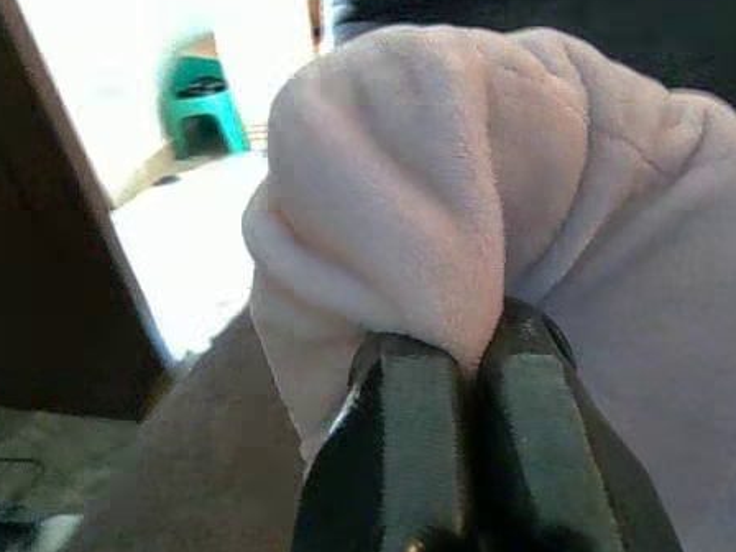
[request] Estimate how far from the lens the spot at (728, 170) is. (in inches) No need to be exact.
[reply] The spot at (728, 170) sits about 4 inches away.
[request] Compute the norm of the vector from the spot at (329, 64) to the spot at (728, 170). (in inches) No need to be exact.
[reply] Approximately 3 inches.
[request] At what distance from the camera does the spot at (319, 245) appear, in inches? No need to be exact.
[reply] Close to 4 inches.
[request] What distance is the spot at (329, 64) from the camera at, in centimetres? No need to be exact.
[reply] Around 10 centimetres.
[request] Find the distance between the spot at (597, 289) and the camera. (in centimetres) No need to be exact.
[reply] Roughly 11 centimetres from the viewpoint.
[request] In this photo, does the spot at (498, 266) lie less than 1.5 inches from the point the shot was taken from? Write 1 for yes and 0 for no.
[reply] 0
